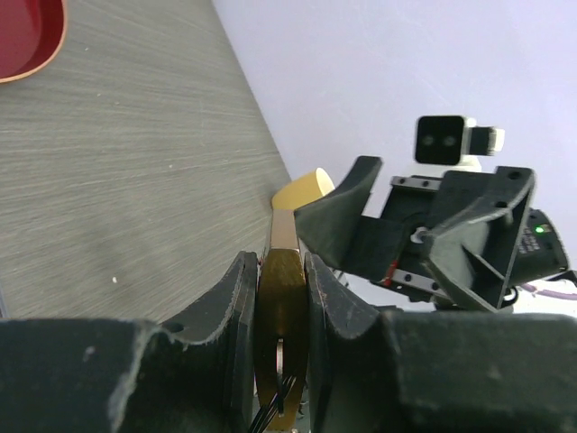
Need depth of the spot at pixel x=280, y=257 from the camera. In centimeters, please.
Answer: 11 cm or so.
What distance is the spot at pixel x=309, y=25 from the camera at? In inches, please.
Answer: That's 29 in.
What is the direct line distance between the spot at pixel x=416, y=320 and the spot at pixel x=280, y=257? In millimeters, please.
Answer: roughly 78 mm
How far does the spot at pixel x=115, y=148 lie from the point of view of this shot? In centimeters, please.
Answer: Around 37 cm.
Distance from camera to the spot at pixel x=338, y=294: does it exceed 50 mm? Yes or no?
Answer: yes
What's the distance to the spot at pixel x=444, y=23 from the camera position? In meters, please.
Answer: 0.66 m or so.
